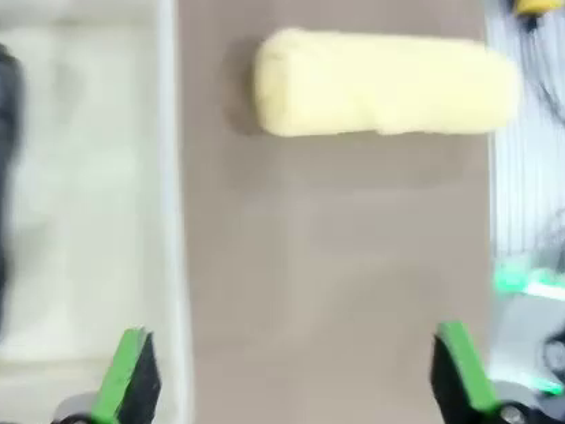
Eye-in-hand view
Compute the depth of the yellow towel near (384, 85) in camera coordinates. A rough figure will do. Reply in plain English.

The camera is separated from the yellow towel near (384, 85) by 13 inches.

Compute the depth of the spot at (475, 408) in camera coordinates. A rough figure will do. Reply in plain English.

The camera is separated from the spot at (475, 408) by 4 inches.

Compute the depth of the spot at (191, 248) in camera coordinates. A rough figure will do. Reply in plain English.

The camera is separated from the spot at (191, 248) by 15 inches.

Compute the depth of the spot at (543, 7) in camera coordinates. A rough figure will do. Reply in plain English.

The camera is separated from the spot at (543, 7) by 24 inches.

Compute the depth of the spot at (491, 256) in camera coordinates. A rough figure will do. Reply in plain English.

The camera is separated from the spot at (491, 256) by 19 inches.

Compute the depth of the spot at (137, 187) in camera coordinates. A rough figure will do. Reply in plain English.

The camera is separated from the spot at (137, 187) by 14 inches.

Work out how far the yellow towel near (384, 85) is from the spot at (543, 7). A rough figure will do. Reply in plain English.

The real-world distance between the yellow towel near (384, 85) and the spot at (543, 7) is approximately 18 inches.

